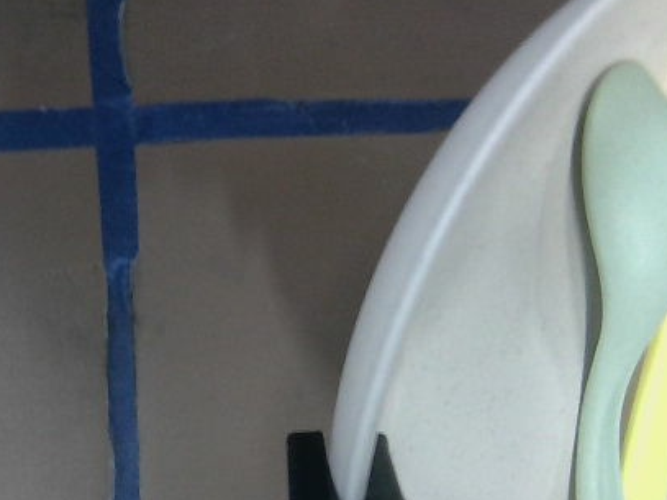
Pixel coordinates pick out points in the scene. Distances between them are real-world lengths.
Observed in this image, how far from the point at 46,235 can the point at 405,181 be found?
10.6 cm

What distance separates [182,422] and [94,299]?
2.03 inches

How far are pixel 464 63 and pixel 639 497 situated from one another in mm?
139

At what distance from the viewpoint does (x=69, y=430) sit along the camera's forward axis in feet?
0.721

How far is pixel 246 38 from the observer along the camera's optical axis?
0.202 meters

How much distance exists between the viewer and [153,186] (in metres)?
0.205

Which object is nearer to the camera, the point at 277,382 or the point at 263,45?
the point at 263,45

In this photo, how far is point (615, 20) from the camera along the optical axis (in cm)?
15.7

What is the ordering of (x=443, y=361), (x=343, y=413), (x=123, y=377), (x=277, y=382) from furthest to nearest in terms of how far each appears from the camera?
(x=277, y=382), (x=123, y=377), (x=443, y=361), (x=343, y=413)

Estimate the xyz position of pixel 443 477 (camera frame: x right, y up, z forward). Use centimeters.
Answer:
(2.6, -5.4, 18.0)

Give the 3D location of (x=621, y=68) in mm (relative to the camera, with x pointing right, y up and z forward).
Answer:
(60, 38, 166)

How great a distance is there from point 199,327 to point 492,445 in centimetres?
9.1

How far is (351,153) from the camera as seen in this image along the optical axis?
0.227m

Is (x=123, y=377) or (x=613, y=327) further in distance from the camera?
(x=123, y=377)

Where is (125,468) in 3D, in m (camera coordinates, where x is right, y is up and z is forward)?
(-0.065, -0.068, 0.232)

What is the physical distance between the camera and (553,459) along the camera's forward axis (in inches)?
8.05

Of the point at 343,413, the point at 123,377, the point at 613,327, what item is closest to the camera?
the point at 343,413

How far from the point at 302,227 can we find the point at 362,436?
10.2 centimetres

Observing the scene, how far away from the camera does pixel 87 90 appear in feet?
0.623

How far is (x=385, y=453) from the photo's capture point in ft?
0.468

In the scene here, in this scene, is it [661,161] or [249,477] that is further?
[249,477]

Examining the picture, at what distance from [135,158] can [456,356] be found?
0.097 metres

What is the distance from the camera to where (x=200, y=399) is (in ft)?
0.769
